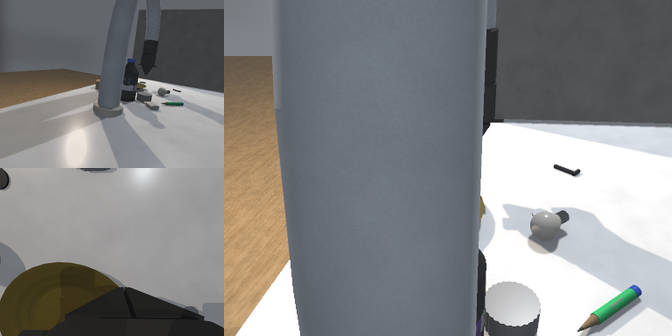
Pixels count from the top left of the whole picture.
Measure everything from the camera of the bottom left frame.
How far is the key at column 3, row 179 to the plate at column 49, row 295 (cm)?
roughly 15.7 centimeters
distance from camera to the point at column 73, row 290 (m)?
That's 0.183 meters.
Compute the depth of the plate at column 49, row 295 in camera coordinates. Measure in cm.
Maybe 18.5 centimeters.
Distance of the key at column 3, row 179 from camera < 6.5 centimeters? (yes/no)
no
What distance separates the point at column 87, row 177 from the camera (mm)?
Roughly 155 millimeters.
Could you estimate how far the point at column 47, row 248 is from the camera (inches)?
Somewhere near 6.8 inches.
